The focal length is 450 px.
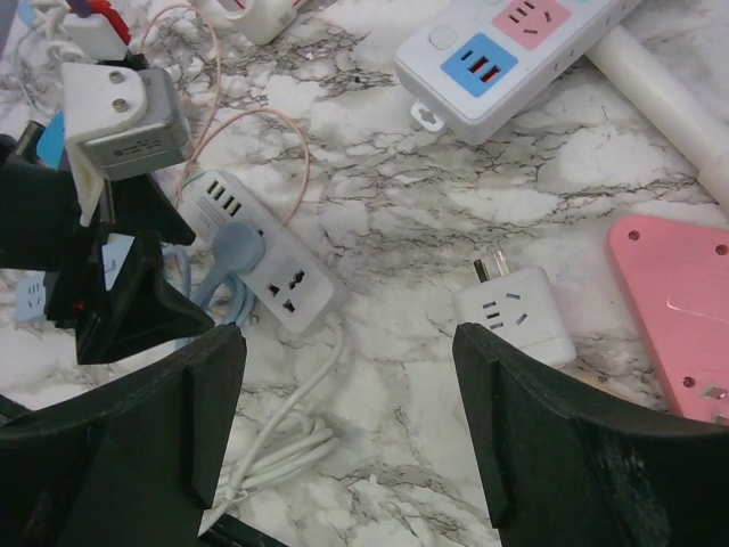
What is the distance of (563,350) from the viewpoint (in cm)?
24.2

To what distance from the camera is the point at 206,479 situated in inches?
4.48

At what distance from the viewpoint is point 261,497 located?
0.355 m

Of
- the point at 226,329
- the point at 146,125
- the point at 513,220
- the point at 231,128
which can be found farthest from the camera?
the point at 231,128

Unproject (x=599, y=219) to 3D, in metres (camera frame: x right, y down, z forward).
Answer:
(0.156, -0.038, 0.298)

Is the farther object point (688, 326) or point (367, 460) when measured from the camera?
point (367, 460)

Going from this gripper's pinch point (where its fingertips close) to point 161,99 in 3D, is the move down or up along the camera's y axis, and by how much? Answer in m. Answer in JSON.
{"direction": "up", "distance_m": 0.095}

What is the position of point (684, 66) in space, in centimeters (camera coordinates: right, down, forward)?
(21.0, -13.8, 29.3)

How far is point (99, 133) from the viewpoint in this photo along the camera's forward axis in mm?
186

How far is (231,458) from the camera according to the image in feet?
1.211

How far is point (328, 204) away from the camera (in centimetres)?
37.2

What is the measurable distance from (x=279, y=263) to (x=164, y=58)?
292 mm

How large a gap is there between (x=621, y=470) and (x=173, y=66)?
52.6 cm

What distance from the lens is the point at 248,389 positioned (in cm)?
37.3

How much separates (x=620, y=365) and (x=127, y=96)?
0.309m

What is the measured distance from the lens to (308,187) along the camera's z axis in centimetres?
38.1

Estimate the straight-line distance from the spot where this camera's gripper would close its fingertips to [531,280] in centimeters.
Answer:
14.8

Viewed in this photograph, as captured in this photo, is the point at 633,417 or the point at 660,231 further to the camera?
the point at 660,231

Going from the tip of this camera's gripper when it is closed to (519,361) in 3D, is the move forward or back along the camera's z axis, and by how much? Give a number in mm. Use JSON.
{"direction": "back", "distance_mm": 44}

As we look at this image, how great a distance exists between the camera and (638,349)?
27.9 centimetres

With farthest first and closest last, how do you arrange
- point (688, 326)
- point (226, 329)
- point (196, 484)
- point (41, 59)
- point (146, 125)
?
point (41, 59), point (688, 326), point (146, 125), point (226, 329), point (196, 484)

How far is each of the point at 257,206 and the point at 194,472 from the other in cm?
28.1

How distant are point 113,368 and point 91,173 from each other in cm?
29.1

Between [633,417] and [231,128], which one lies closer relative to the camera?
[633,417]

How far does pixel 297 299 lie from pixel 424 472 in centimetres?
15.3

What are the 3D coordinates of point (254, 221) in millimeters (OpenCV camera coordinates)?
(-89, -43, 353)

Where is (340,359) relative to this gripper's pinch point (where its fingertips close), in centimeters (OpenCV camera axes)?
(-1.5, 4.5, 19.9)
